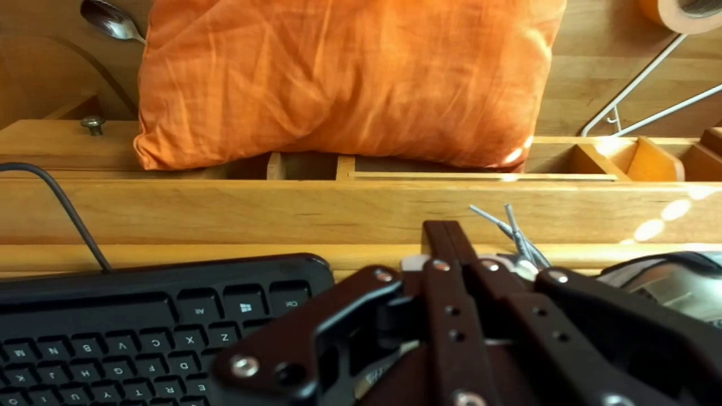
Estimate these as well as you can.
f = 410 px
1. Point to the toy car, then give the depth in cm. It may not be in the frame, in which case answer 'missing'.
missing
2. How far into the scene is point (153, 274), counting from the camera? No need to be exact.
21 centimetres
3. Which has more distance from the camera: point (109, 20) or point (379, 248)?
point (109, 20)
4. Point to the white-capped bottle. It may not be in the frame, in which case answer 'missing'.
missing
